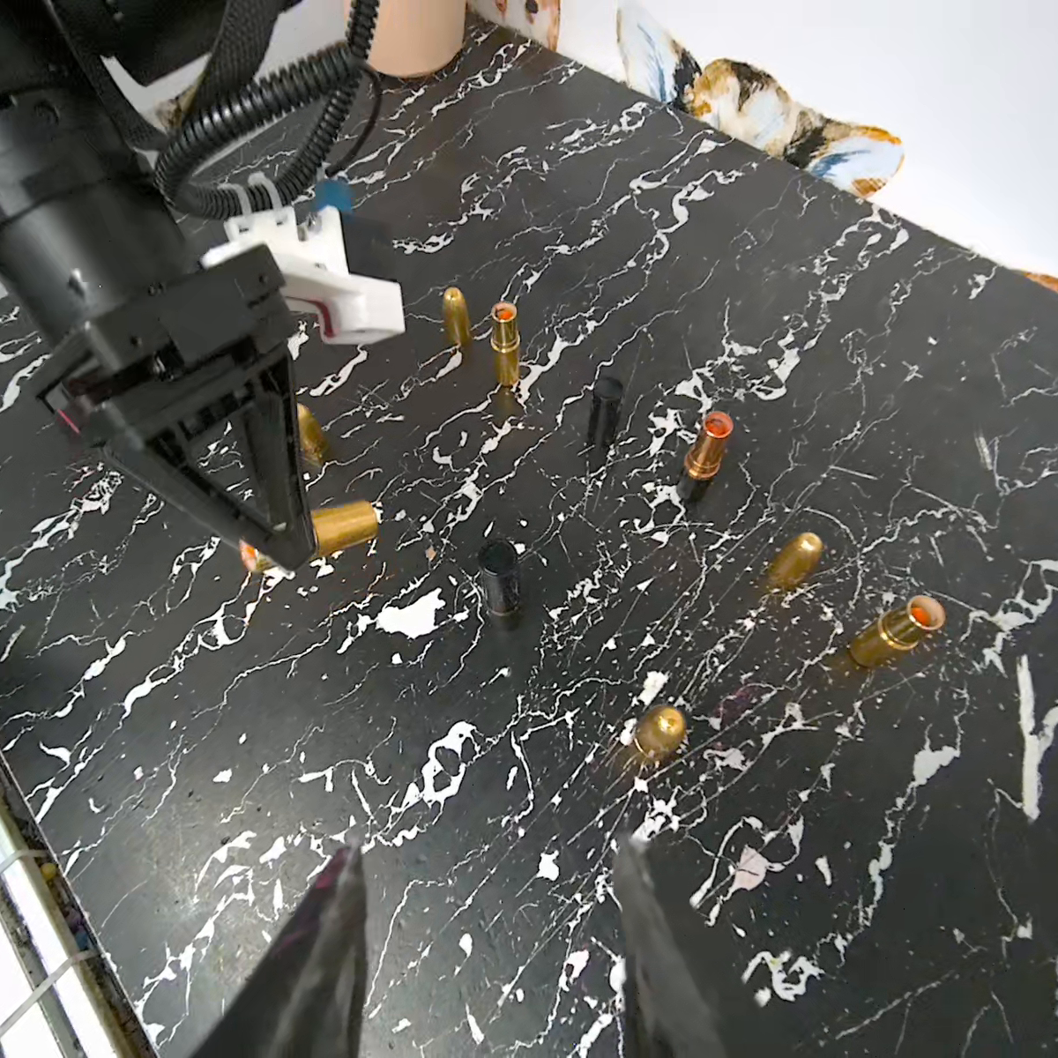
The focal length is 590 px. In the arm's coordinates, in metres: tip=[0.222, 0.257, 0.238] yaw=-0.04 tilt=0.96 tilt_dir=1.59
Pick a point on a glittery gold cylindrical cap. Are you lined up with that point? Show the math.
Glittery gold cylindrical cap: at (793, 563)
Spot straight below the gripper: (531, 876)
Gap right in the image: about 0.150 m
Gap up in the image: about 0.146 m
Image right, in the arm's axes = (cos(yaw), sin(yaw)) = (cos(-0.04), sin(-0.04)) = (0.999, -0.040)
Image up, in the arm's axes = (-sin(yaw), cos(yaw)) = (0.040, 0.999)
Move = gap right * image right + gap up * image up = 0.150 * (0.999, -0.040) + 0.146 * (0.040, 0.999) = (0.156, 0.140) m
New position = tip + move = (0.222, 0.257) + (0.156, 0.140) = (0.378, 0.397) m
Distance to move = sqrt(0.156^2 + 0.140^2) = 0.210 m
Lined up (within 0.02 m)? 0.210 >= 0.02, so no
